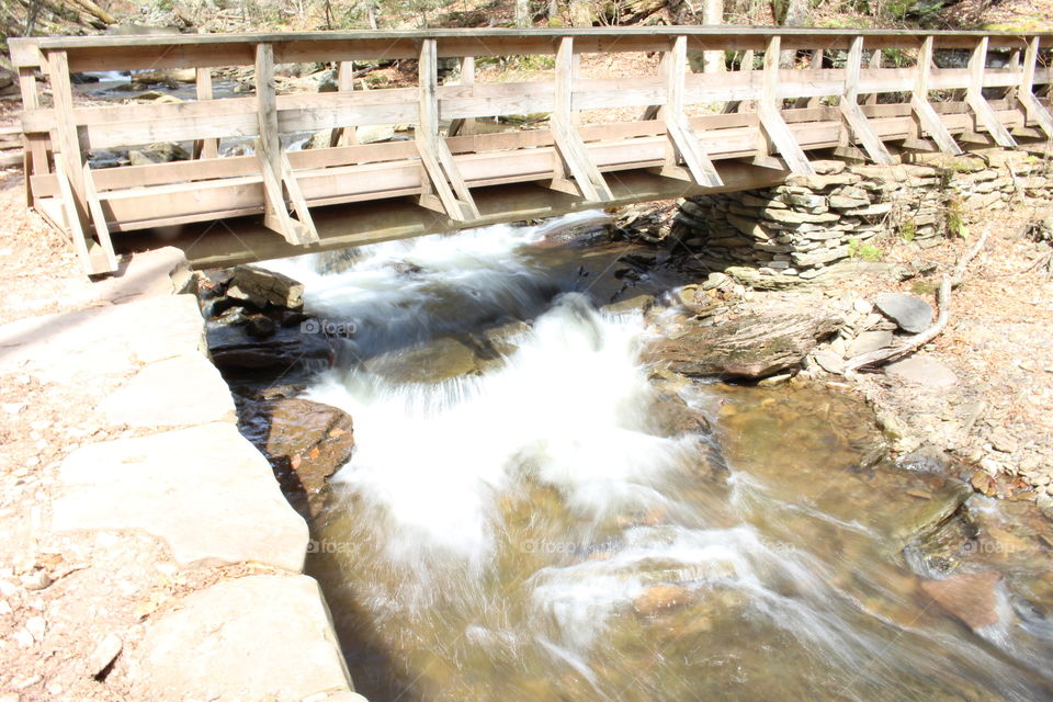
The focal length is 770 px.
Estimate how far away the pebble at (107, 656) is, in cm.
244.1
